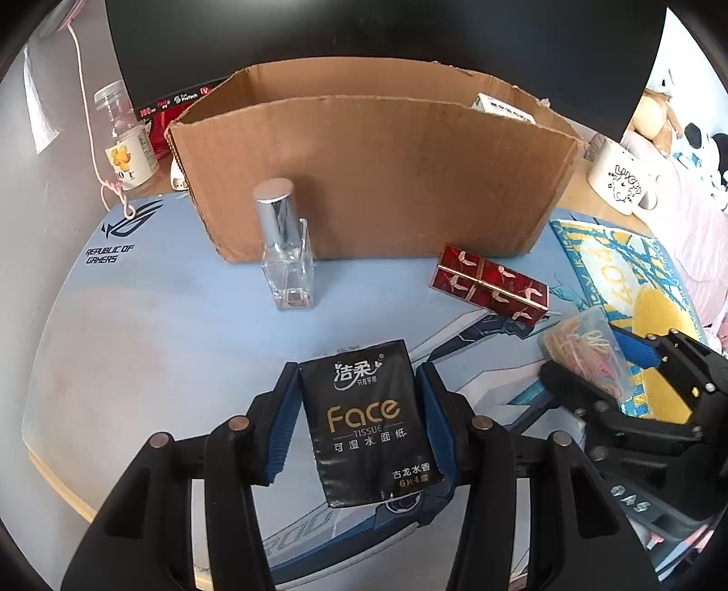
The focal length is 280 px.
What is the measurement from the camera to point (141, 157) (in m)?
0.213

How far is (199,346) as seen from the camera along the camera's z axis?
146mm

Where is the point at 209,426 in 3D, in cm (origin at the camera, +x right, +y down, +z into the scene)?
(-7.9, 6.8, 12.1)

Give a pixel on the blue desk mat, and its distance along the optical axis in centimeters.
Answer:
(137, 341), 14.5 centimeters

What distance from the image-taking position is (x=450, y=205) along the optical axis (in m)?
0.143

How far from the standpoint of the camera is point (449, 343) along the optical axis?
6.00 inches

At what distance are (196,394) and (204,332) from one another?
0.129 ft

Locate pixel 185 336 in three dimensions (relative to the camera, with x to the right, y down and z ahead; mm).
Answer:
(-108, 24, 149)

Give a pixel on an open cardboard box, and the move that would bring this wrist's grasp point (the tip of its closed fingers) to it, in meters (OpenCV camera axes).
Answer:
(378, 182), offset (0.009, -0.091, -0.002)

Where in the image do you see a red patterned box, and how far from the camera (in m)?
(492, 282), 0.150 m

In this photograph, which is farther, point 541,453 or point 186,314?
point 186,314

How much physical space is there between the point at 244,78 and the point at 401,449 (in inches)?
11.21

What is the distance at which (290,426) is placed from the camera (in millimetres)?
93

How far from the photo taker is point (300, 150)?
111 millimetres

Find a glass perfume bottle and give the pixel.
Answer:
(287, 255)

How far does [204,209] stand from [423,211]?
12.4cm

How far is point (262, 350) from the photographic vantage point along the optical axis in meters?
0.147

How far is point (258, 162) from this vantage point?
4.47 inches

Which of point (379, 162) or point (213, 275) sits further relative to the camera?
point (213, 275)

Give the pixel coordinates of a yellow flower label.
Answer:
(123, 141)

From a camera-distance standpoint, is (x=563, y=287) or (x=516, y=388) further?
(x=563, y=287)

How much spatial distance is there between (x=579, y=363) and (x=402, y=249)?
0.132 meters
